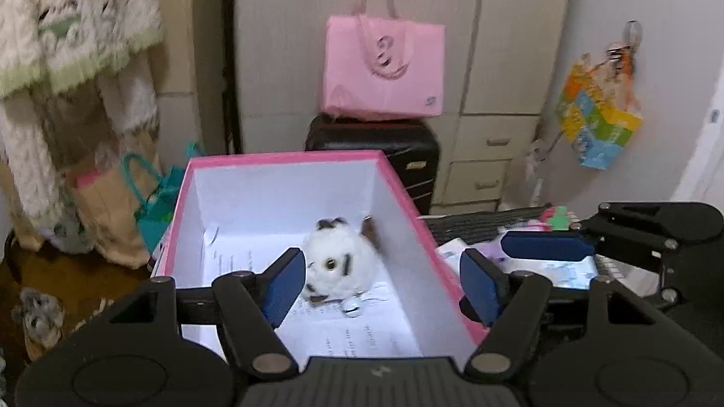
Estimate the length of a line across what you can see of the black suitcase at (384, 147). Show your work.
True size ≈ 35.0 cm
Edges: (326, 115), (436, 176)
Size in the image = √((436 − 326)² + (176 − 115)²) = 126 px
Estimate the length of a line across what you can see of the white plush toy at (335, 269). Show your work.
True size ≈ 7.4 cm
Edges: (324, 300), (351, 227)
Size in the image = √((351 − 324)² + (300 − 227)²) = 78 px
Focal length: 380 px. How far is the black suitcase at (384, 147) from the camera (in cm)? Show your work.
Depth = focal length × true size ÷ size in the image = 380 × 35.0 ÷ 126 = 105.6 cm
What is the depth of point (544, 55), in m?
1.17
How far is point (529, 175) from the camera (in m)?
1.28
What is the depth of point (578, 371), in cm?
5.4
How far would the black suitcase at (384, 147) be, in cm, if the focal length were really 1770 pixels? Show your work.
Depth = focal length × true size ÷ size in the image = 1770 × 35.0 ÷ 126 = 491.7 cm
